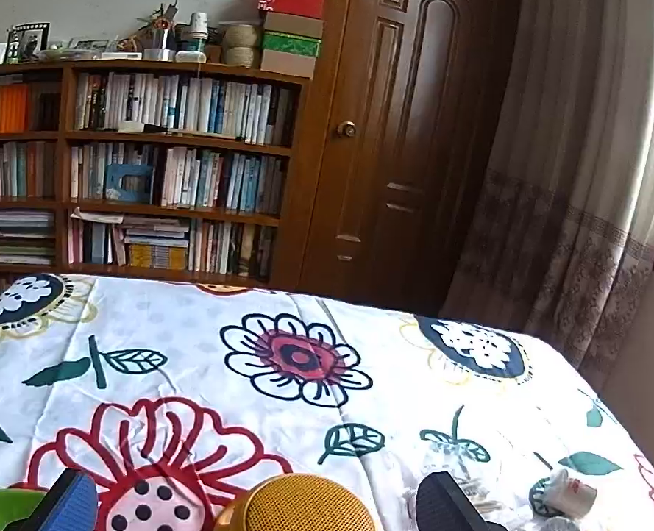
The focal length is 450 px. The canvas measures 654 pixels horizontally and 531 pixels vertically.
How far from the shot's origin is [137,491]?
24.6 cm

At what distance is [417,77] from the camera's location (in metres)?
1.75

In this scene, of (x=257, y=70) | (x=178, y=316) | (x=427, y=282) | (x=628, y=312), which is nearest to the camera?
(x=178, y=316)

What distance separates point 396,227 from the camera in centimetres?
193.2

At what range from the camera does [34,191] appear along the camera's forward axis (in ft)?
4.57

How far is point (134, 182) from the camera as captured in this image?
1.48 meters

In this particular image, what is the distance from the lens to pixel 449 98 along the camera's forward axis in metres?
1.81

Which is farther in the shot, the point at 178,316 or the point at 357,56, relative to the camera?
the point at 357,56

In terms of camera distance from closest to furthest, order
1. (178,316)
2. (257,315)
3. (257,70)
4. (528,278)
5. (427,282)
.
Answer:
(178,316), (257,315), (257,70), (528,278), (427,282)

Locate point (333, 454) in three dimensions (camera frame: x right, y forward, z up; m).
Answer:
(0.008, 0.328, -0.144)

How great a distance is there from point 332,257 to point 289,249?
24.5 cm

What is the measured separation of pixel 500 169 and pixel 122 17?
1520 mm

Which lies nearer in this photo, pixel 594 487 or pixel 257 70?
pixel 594 487

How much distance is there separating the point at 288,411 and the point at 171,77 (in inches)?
54.65

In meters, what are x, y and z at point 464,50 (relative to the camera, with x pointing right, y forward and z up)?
(0.615, 1.747, 0.943)

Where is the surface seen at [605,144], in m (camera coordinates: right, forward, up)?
(0.926, 1.264, 0.437)

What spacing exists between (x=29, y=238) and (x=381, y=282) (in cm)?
145.2

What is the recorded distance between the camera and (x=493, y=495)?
1.052 ft

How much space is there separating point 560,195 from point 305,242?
99.9 cm

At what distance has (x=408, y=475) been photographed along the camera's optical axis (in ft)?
1.05

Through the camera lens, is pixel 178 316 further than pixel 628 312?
No

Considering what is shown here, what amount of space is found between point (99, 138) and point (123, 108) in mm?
134

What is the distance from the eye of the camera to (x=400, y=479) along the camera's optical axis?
1.032 feet
